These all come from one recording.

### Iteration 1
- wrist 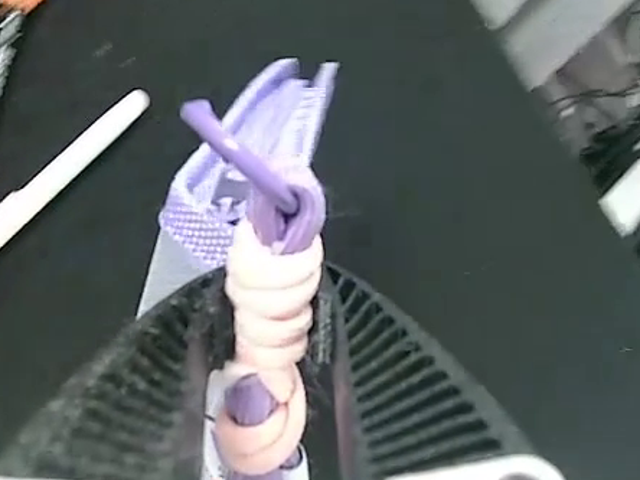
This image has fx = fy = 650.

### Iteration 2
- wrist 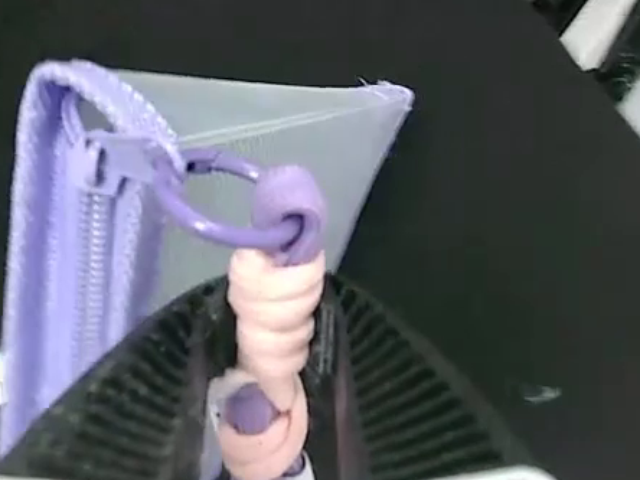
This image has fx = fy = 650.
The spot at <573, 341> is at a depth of 38 cm.

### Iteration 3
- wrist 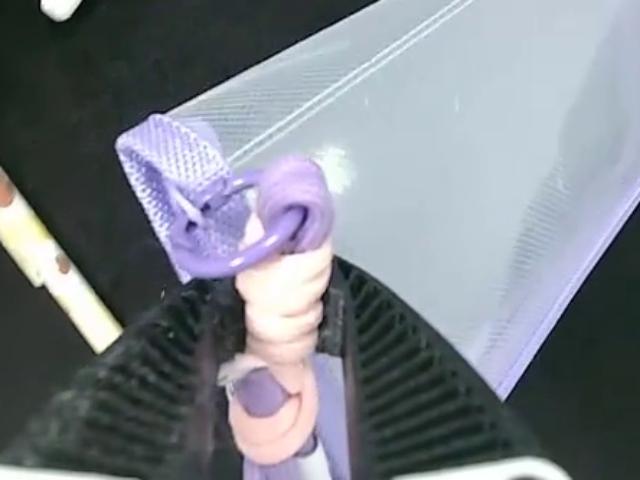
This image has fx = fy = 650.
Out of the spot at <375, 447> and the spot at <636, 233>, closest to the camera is the spot at <375, 447>.
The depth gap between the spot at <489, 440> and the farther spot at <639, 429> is 21 cm.

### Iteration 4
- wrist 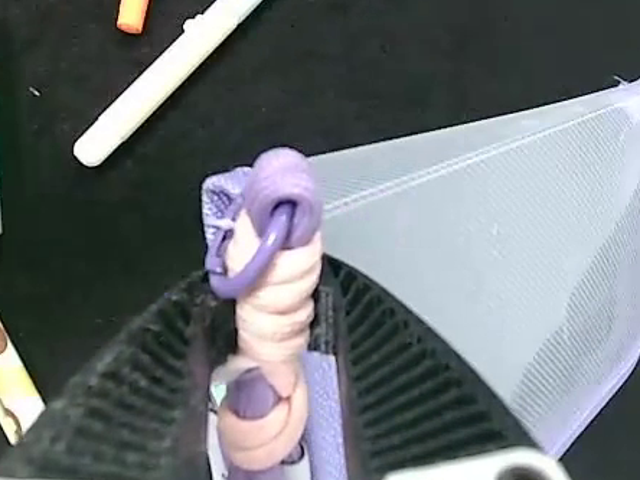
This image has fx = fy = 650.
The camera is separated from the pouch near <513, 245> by 25 cm.
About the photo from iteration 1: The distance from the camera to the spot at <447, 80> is 41 cm.
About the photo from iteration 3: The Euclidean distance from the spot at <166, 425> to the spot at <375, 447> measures 3 cm.
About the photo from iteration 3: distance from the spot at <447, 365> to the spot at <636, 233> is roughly 22 cm
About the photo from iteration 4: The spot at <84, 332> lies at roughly 24 cm from the camera.
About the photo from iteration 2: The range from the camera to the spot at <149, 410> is 9 cm.
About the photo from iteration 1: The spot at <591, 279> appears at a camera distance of 43 cm.
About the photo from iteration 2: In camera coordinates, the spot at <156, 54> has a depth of 30 cm.
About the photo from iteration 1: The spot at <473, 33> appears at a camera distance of 42 cm.
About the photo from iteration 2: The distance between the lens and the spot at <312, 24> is 33 cm.
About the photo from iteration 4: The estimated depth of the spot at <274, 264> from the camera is 11 cm.
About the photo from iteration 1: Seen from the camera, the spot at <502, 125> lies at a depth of 42 cm.
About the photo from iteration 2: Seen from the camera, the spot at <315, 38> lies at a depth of 33 cm.
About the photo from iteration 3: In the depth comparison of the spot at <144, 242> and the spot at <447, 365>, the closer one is the spot at <447, 365>.
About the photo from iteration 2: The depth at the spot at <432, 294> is 35 cm.
